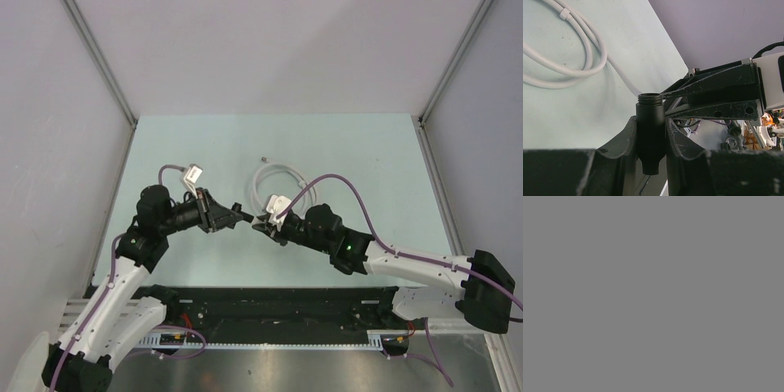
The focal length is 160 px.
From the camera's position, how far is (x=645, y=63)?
56.2 cm

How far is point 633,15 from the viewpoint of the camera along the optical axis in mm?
601

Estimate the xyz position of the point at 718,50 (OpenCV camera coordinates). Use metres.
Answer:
(0.297, -0.229, 0.745)

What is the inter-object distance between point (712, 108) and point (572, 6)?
44.0cm

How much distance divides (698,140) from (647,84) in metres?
0.324

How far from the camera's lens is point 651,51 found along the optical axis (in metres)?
0.614

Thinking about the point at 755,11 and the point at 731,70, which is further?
the point at 755,11

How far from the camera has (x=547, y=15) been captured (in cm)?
35.8

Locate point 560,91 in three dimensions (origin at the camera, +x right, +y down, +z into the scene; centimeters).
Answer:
(-19.7, -1.5, 32.9)

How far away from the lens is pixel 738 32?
2.204 feet

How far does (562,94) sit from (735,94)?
32.3 cm

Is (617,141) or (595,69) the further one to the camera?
(595,69)

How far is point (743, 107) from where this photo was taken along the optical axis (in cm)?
17.5

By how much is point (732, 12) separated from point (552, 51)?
2.195 ft

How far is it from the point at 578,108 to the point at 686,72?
21.87 inches

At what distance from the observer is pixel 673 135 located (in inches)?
4.09

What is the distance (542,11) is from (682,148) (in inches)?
17.24

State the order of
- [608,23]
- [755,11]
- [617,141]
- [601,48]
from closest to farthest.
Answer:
[617,141] < [601,48] < [608,23] < [755,11]

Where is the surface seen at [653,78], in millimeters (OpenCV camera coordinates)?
(-6, -74, 570)

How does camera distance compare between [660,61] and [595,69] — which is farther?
[660,61]

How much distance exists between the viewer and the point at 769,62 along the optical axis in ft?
0.568

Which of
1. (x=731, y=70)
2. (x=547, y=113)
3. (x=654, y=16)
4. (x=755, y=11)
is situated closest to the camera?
(x=731, y=70)

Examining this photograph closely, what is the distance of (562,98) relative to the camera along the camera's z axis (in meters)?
0.328
